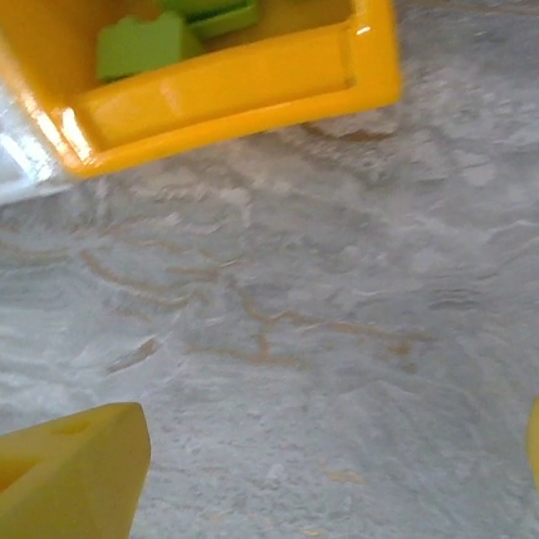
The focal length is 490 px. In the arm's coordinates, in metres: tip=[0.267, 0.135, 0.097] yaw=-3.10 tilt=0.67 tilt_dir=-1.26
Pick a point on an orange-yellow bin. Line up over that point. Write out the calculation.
Orange-yellow bin: at (244, 79)
Going straight down, the gripper lands at: (385, 384)
Gap right in the image: about -0.035 m
Gap up in the image: about 0.096 m
Image right, in the arm's axes = (cos(yaw), sin(yaw)) = (cos(-3.10), sin(-3.10)) = (-0.999, -0.042)
Image up, in the arm's axes = (-sin(yaw), cos(yaw)) = (0.042, -0.999)
Move = gap right * image right + gap up * image up = -0.035 * (-0.999, -0.042) + 0.096 * (0.042, -0.999) = (0.039, -0.094) m
New position = tip + move = (0.267, 0.135) + (0.039, -0.094) = (0.306, 0.041) m
Distance to move = sqrt(0.039^2 + (-0.094)^2) = 0.102 m
Already lined up (within 0.02 m)? 0.102 >= 0.02, so no
